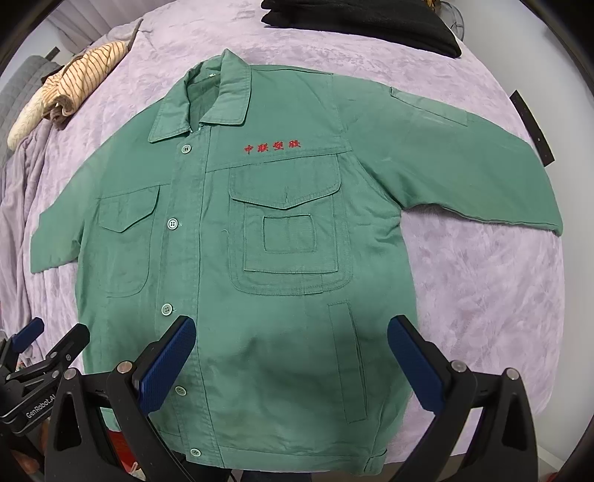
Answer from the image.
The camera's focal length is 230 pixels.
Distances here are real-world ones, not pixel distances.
[request] Straight-line distance, the point at <463, 112> to the point at <140, 231>? Reply in plain English.
[reply] I get 50.7 centimeters.
[request] Please tell me the depth of the point at <414, 149> as seen from the camera. Reply in plain English.
[reply] The point at <414, 149> sits about 23.0 centimeters away.
[request] Is the point at <361, 426> nearer to the point the photo was taken from than the point at <463, 112>? Write 1 for yes and 0 for no.
[reply] 1
[request] Please estimate how far the point at <414, 149> lies from the point at <211, 246>. Reply in plain English.
[reply] Best guess: 27.0 centimeters.
[request] Please tell me the depth of the point at <140, 231> as seen from the camera. Reply in plain English.
[reply] 26.9 centimeters, roughly.
[request] Between the point at <361, 426> and the point at <202, 285>, what's the distance? Reply in plain English.
[reply] It comes to 23.8 centimeters.
